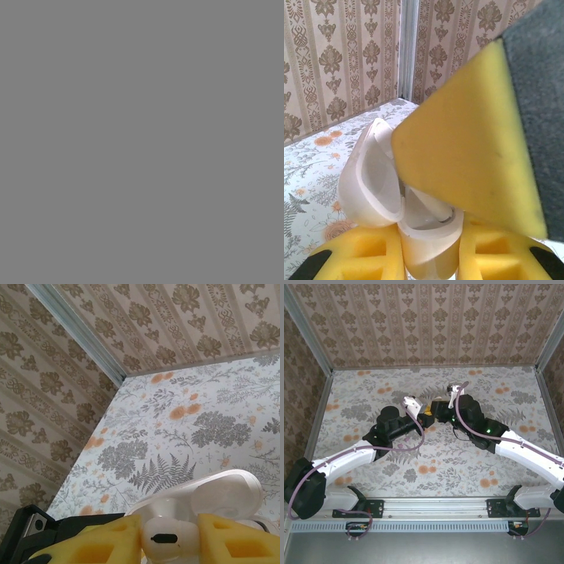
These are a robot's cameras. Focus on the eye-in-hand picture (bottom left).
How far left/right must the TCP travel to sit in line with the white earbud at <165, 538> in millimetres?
Left: 2 millimeters

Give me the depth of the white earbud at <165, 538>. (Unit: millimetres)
~81 millimeters

